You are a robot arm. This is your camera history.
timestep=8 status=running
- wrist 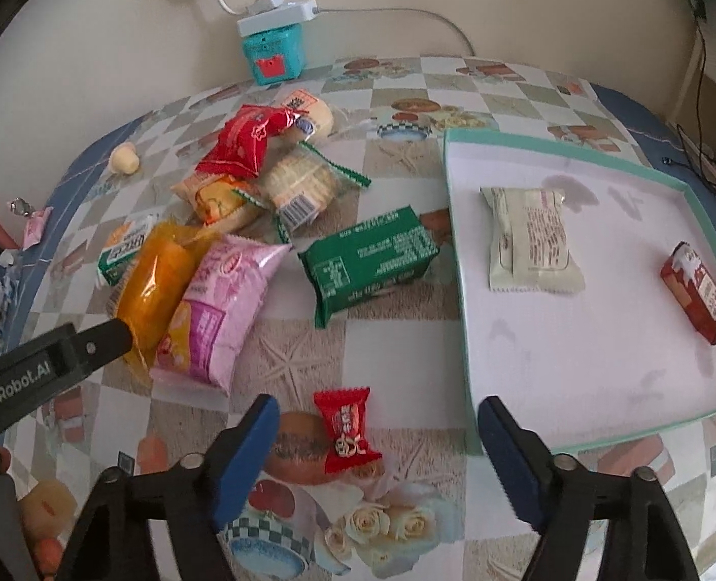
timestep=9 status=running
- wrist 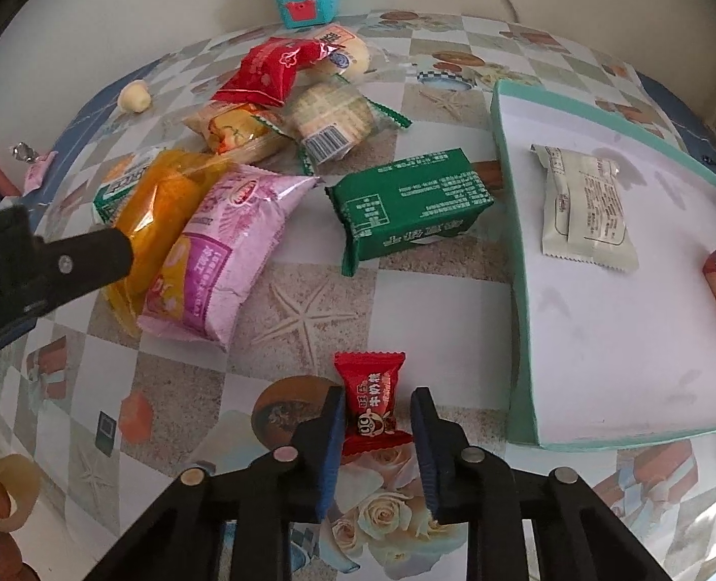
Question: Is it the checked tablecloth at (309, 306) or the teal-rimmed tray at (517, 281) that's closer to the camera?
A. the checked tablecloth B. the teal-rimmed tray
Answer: B. the teal-rimmed tray

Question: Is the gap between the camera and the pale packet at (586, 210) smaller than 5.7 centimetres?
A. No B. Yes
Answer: A. No

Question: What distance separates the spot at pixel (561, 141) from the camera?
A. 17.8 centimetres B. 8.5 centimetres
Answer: A. 17.8 centimetres

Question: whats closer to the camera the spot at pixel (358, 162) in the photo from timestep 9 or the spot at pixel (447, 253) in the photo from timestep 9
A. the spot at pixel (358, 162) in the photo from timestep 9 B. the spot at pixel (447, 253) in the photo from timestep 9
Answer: B. the spot at pixel (447, 253) in the photo from timestep 9

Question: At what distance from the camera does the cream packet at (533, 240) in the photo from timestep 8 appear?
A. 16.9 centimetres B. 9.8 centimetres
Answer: A. 16.9 centimetres

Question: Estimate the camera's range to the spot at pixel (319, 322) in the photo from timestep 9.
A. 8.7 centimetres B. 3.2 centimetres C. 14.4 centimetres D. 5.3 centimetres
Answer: C. 14.4 centimetres

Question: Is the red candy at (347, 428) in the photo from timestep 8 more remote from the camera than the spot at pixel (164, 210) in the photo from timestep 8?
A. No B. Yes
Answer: A. No

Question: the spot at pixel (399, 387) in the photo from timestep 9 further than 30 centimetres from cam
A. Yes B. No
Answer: B. No

